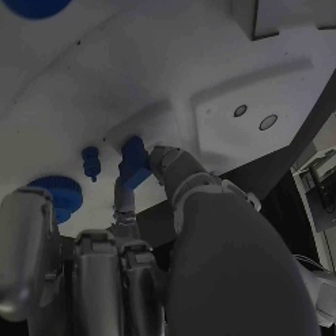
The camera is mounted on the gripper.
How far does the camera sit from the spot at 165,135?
From the viewpoint of this photo, the spot at 165,135 is 16.1 cm away.
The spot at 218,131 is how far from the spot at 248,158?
The straight-line distance between the spot at 248,158 and the spot at 218,131 is 9.6 cm.
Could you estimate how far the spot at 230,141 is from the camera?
The depth at the spot at 230,141 is 20.0 cm.
